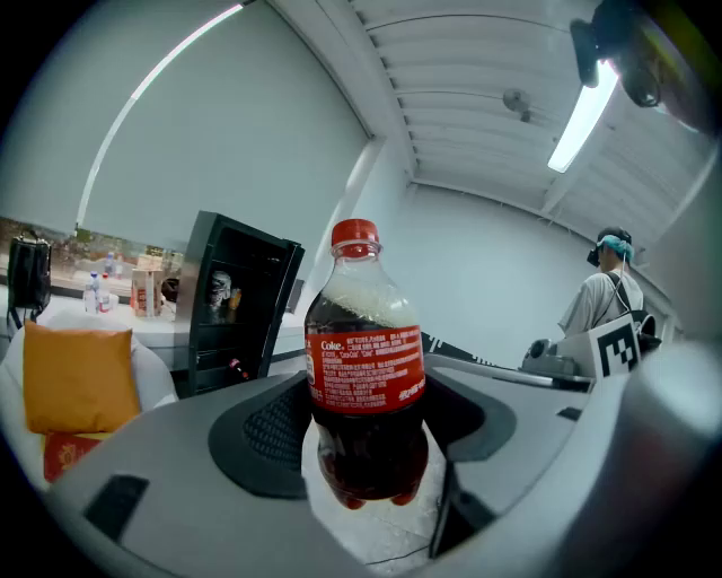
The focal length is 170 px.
Operator: Is pixel 241,148 less than 40 cm out from the lens? Return JSON.
Robot: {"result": false}
Operator: How far away does the fridge at pixel 231,304 sit from the point where this was shot? Use cm. Return JSON.
Robot: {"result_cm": 80.8}
Operator: in the picture how much farther away pixel 385,241 is than the bottle at pixel 364,371
Use cm. Return JSON.
Robot: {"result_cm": 234.7}
Operator: How far apart, point to point, are pixel 238,306 and the bottle at pixel 364,371? Use cm. Return JSON.
Robot: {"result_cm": 106.4}
Operator: What's the depth of pixel 238,306 in this frame? Use cm. Return JSON.
Robot: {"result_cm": 85.6}
